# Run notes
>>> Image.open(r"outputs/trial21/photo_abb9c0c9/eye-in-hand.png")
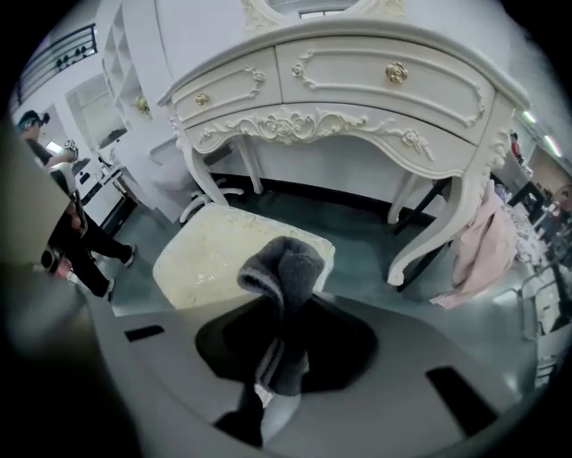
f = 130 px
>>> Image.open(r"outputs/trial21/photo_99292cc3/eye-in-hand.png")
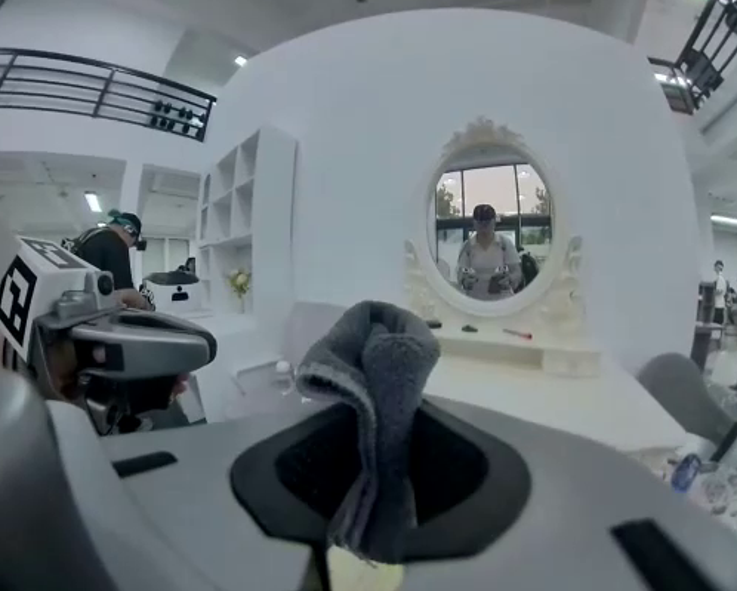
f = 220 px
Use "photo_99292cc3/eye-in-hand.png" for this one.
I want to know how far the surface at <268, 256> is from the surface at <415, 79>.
~115.1cm.

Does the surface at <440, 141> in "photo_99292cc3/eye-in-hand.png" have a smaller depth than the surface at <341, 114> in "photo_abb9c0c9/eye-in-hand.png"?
No.

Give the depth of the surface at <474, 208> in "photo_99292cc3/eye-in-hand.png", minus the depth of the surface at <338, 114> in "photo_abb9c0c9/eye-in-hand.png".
53.2cm.

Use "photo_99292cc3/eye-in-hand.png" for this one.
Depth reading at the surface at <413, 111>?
~77.4cm.

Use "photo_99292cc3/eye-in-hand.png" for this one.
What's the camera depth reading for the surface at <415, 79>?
~74.6cm.

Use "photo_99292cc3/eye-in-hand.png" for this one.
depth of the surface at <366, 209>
~96.2cm.

